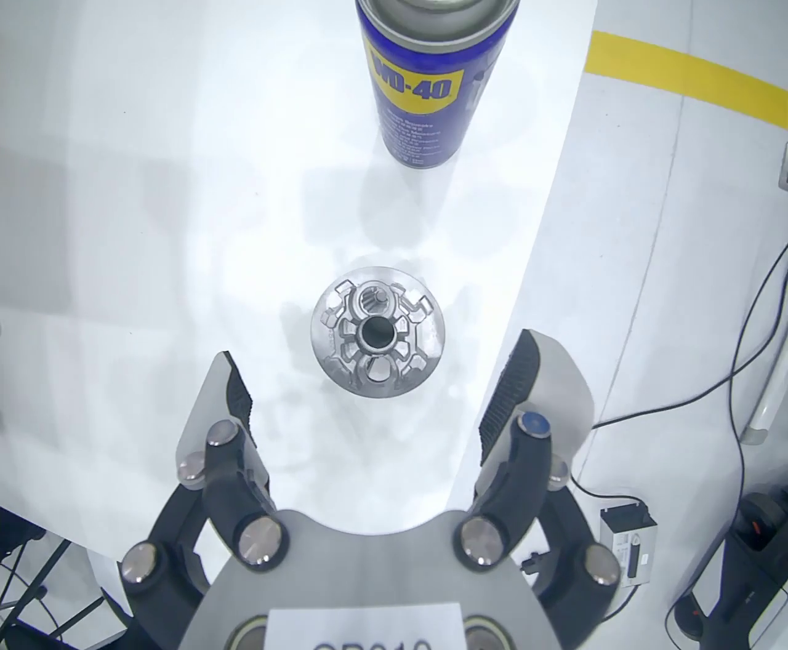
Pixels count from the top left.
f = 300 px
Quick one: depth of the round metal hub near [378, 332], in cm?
12.5 centimeters

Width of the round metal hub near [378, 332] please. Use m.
0.056 meters

